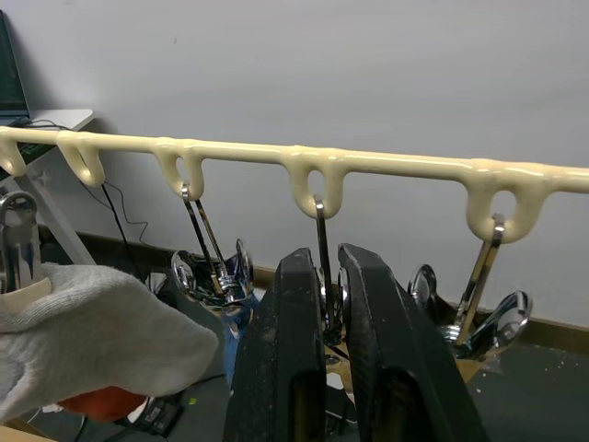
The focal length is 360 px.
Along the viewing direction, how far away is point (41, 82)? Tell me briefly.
Roughly 96.4 centimetres from the viewpoint.
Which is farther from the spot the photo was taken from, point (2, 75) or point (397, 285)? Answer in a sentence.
Point (2, 75) is farther.
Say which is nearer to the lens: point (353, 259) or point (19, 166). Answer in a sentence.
Point (353, 259) is closest.
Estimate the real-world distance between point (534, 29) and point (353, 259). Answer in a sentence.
The distance is about 69.7 centimetres.
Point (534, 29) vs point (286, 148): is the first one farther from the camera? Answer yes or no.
Yes.
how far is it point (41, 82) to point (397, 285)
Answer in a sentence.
I'd say 119.6 centimetres.
